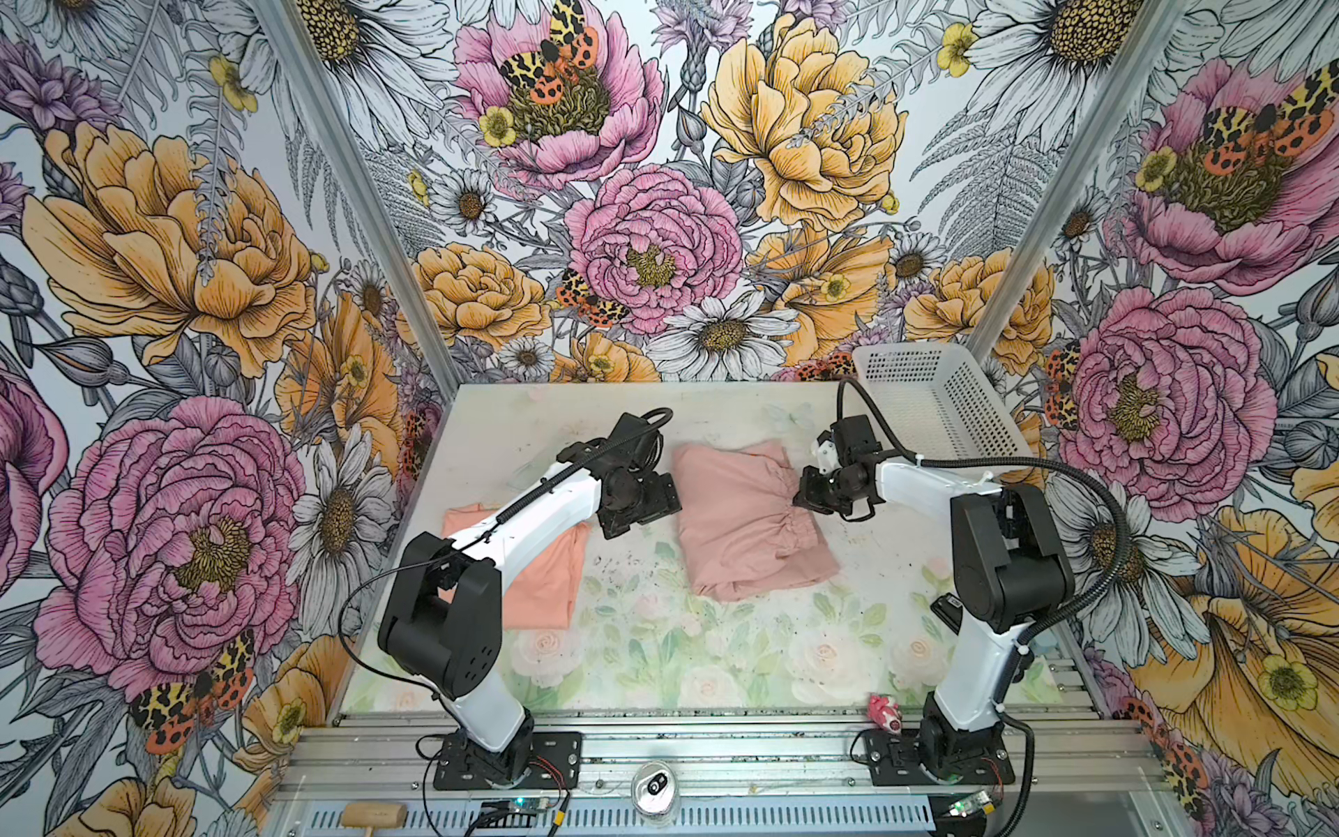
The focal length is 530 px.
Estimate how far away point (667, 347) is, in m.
1.198
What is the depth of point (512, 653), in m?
0.856
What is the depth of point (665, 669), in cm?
84.2
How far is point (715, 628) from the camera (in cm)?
88.1
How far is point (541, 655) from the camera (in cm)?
85.5
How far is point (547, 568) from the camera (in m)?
0.919
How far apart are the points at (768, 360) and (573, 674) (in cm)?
77.2
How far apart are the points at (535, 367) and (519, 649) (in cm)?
64.0
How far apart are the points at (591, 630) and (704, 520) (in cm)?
27.2
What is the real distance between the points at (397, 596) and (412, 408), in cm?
73.3
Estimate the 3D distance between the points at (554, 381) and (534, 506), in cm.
77.0
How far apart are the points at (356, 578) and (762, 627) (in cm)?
70.1
